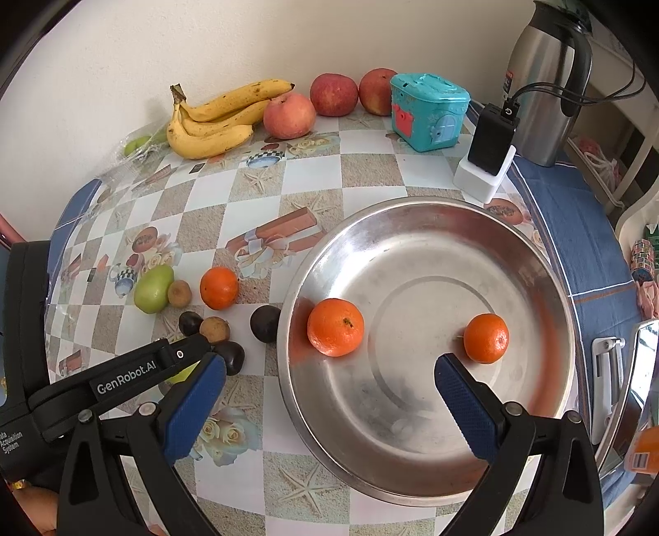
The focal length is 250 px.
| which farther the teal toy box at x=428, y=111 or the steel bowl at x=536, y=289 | The teal toy box. |
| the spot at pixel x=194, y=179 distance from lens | 30.0 cm. |
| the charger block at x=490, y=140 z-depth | 17.6 cm. |
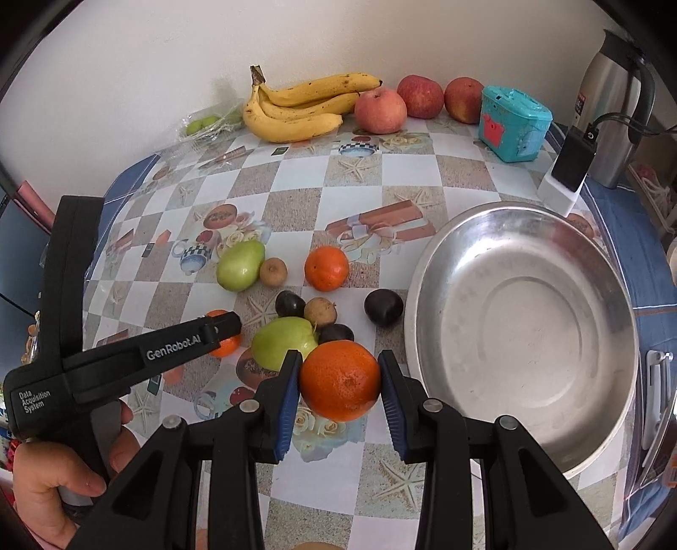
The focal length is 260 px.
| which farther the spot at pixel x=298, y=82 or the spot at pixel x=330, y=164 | The spot at pixel x=298, y=82. |
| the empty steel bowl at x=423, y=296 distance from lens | 17.5 cm. |
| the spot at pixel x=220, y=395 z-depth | 19.6 cm. |
